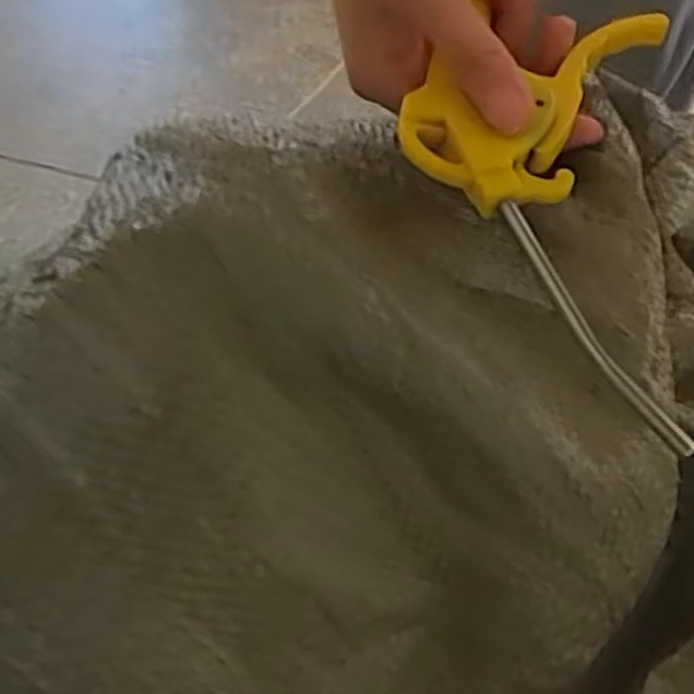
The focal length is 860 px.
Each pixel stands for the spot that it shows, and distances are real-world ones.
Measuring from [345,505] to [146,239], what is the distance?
0.093m

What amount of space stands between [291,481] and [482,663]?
0.277 ft

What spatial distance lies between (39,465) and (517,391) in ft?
0.418

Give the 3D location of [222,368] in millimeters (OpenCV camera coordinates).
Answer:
(-32, 5, 236)

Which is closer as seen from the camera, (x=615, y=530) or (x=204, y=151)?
(x=615, y=530)

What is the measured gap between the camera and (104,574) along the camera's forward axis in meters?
0.196

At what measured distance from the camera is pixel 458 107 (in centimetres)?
27.0

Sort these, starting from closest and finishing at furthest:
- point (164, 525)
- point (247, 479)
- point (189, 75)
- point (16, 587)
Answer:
point (16, 587)
point (164, 525)
point (247, 479)
point (189, 75)

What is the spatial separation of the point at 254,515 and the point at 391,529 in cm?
4.4

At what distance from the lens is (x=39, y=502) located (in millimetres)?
184

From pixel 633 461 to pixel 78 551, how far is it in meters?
0.150

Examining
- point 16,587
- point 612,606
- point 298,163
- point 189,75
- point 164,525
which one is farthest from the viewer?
point 189,75

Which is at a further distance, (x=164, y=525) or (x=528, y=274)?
(x=528, y=274)

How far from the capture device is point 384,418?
0.816 feet

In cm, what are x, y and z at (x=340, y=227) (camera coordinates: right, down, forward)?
(-0.2, -3.9, 28.1)

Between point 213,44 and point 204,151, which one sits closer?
point 204,151

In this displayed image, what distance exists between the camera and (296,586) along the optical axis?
0.805ft

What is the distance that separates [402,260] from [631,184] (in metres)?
0.080

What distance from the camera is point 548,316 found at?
0.262 m

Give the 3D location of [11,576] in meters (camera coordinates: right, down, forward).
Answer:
(-0.063, 0.043, 0.179)

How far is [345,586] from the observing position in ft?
0.833

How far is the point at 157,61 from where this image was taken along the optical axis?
109.7 centimetres

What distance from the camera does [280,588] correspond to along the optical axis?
0.793ft
